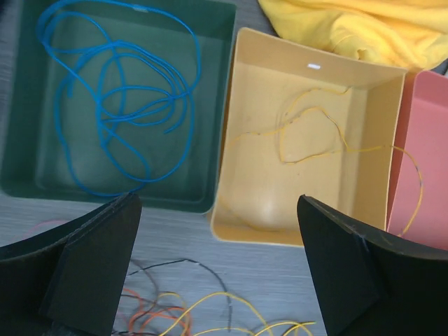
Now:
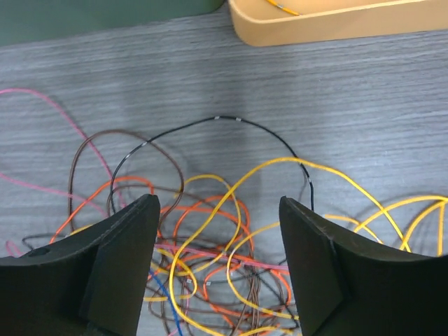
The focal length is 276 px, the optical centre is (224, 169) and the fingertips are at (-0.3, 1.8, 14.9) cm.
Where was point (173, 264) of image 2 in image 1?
out of view
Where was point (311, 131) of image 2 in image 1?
[235, 276]
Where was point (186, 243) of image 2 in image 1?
out of view
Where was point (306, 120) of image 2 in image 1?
[233, 270]
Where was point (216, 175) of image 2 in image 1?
[177, 294]
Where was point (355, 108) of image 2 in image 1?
[259, 267]
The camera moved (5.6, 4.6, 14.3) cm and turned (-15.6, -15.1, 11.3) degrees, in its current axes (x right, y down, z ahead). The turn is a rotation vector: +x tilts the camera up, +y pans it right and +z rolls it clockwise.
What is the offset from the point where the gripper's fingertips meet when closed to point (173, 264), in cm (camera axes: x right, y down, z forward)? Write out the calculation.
Match in image 1: out of view, so can't triangulate
Estimated depth ≈ 18.8 cm
Right of the camera = (x - centre x) * depth / focal length = (173 - 224) * 18.8 / 276 = -3.5 cm
Down from the camera = (y - centre y) * depth / focal length = (264 - 169) * 18.8 / 276 = 6.5 cm
From the fingertips = (right, down, depth) - fingertips = (-3.5, 6.5, 18.8) - (-0.3, 1.8, 14.9) = (-3.2, 4.7, 3.9) cm
Between the fingers? no
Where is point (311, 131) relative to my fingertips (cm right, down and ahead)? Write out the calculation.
Match in image 1: (235, 276)
Lens distortion: small
With the camera's turn undone = (235, 276) rotated by (15.6, 15.1, -11.3) degrees = (321, 188)
Disparity in y = 188 - 131 = 57 px
Pixels from centre = 188 - 169 = 19 px
Depth = (focal length * move down - pixels from centre * move ahead) / disparity = (276 * 4.6 - 19 * 14.3) / 57 = (1269.6 - 271.7) / 57 = 997.9 / 57 = 17.5 cm
Right of the camera = (x - centre x) * depth / focal length = (311 - 224) * 17.5 / 276 = 5.5 cm
Down from the camera = (y - centre y) * depth / focal length = (131 - 169) * 17.5 / 276 = -2.4 cm
From the fingertips = (right, down, depth) - fingertips = (5.5, -2.4, 17.5) - (-0.3, 1.8, 14.9) = (5.8, -4.2, 2.6) cm
Between the fingers? no
